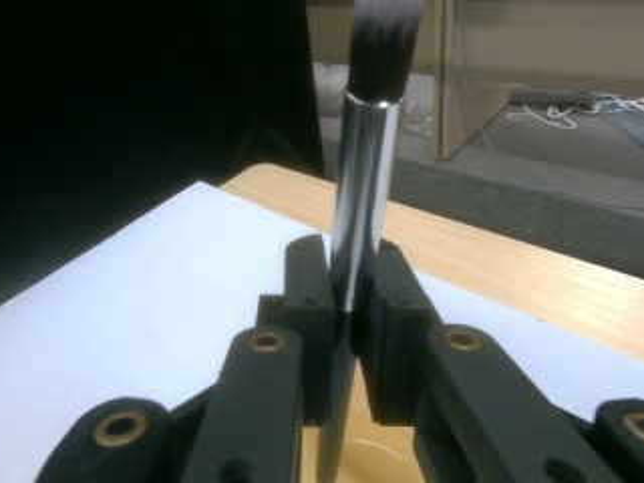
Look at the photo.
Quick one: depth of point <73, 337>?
About 35.0cm
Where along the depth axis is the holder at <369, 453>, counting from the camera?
About 24.8cm
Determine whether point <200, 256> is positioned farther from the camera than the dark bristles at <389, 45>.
Yes
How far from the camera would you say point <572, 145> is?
About 177.0cm
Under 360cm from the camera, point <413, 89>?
Yes
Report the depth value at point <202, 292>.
About 37.5cm
